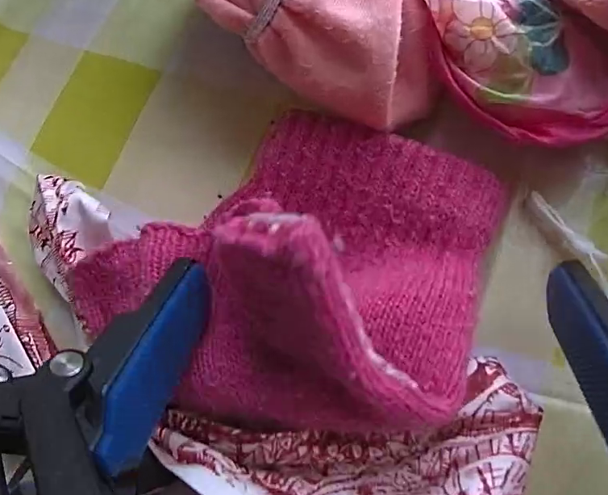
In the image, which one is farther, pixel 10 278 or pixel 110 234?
pixel 10 278

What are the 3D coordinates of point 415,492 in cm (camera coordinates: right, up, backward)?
(2.4, -6.3, -11.2)

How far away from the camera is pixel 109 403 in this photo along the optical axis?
0.252ft

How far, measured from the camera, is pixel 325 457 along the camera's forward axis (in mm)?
119

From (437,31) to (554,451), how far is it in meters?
0.125

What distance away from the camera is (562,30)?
0.110 metres

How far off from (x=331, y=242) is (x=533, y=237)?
60mm

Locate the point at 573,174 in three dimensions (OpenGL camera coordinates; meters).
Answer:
(0.083, 0.020, -0.136)

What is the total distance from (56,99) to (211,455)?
0.565 feet

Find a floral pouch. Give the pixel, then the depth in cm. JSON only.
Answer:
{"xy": [517, 44], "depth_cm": 11.1}

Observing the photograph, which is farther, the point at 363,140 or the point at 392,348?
the point at 363,140

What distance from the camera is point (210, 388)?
121 millimetres

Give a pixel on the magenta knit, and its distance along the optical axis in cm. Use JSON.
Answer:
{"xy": [372, 270], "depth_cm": 12.6}

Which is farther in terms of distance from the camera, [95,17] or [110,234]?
[95,17]

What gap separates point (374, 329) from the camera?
4.51 inches

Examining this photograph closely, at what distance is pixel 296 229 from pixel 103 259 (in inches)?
2.62

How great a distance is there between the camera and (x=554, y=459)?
0.398 ft

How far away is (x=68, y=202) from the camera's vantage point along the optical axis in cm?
14.7

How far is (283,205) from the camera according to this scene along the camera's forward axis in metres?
0.140
